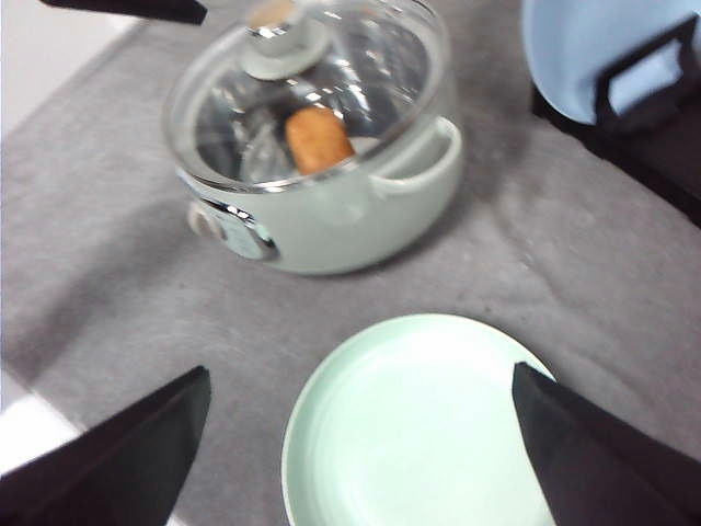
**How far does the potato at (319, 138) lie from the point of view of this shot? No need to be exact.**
~42 centimeters

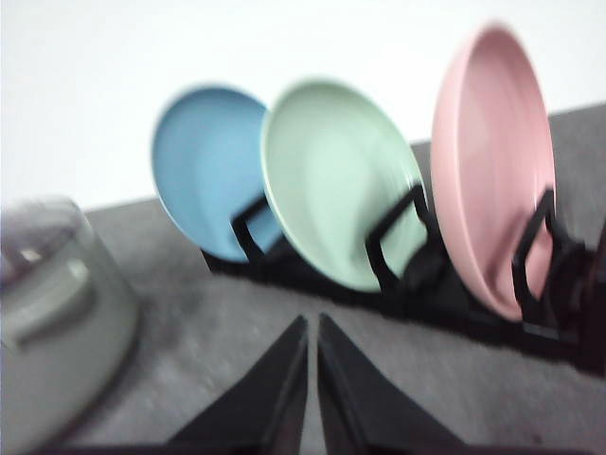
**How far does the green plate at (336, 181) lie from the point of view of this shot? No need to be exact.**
~41 centimeters

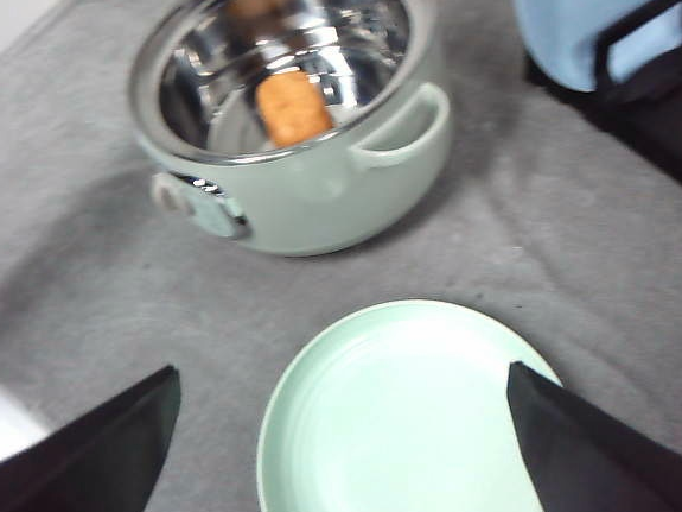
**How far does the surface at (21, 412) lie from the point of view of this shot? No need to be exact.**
~45 centimeters

